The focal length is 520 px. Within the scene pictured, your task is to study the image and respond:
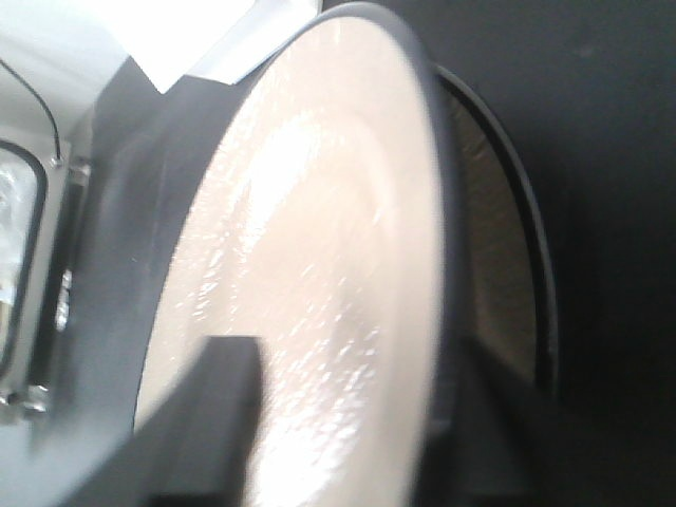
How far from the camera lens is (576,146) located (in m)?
0.193

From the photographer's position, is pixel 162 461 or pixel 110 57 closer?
pixel 162 461

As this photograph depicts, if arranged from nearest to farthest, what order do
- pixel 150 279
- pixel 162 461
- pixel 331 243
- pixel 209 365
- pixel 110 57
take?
pixel 162 461 → pixel 209 365 → pixel 331 243 → pixel 150 279 → pixel 110 57

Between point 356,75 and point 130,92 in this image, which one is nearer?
point 356,75

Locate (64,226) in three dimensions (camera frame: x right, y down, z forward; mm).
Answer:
(-424, -19, 827)

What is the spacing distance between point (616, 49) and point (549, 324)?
0.331ft

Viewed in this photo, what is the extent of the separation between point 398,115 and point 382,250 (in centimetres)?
3.5

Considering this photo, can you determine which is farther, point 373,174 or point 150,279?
point 150,279

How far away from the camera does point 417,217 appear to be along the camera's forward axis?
0.115 m

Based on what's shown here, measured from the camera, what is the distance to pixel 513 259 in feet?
0.477

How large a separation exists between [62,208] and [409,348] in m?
0.849

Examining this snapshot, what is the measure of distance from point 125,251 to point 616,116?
60.3cm

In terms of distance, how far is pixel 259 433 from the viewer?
91 mm

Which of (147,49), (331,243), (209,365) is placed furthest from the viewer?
(147,49)

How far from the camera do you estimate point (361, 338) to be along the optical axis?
0.141 meters

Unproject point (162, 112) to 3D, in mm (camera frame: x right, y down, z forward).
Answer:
(-215, -155, 650)

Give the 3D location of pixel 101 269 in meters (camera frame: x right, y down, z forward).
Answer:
(-0.322, 0.043, 0.726)

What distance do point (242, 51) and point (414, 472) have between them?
36.9 centimetres

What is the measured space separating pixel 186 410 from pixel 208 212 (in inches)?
7.77

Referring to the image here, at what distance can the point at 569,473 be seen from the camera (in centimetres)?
6.6

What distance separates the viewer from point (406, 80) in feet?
0.414

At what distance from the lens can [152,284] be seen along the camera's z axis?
1.797 ft

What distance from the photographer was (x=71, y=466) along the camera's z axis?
65.3 cm
